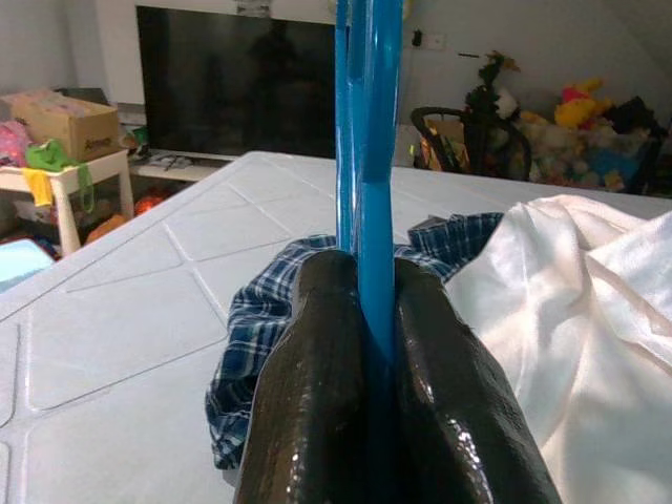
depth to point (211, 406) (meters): 0.195
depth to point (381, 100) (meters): 0.074
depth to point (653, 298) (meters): 0.198
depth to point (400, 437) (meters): 0.064
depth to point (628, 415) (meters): 0.160
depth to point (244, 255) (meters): 0.392
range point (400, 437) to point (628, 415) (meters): 0.143
